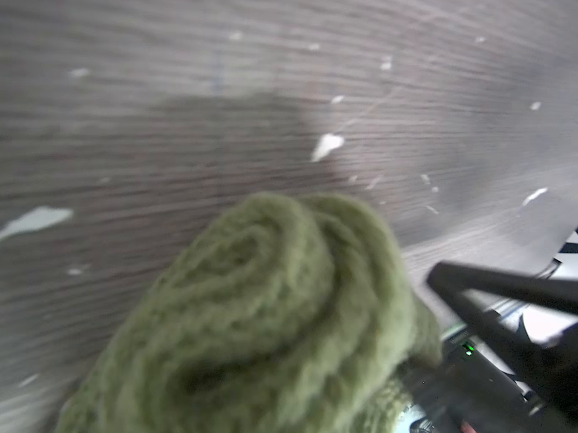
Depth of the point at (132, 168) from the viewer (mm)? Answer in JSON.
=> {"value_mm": 58}
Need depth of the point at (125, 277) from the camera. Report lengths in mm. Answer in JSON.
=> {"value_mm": 70}
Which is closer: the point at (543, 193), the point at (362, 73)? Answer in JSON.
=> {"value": "point at (362, 73)"}
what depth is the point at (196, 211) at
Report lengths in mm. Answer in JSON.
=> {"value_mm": 72}
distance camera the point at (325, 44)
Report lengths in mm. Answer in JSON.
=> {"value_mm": 70}
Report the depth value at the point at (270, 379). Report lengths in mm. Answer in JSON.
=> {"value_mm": 63}
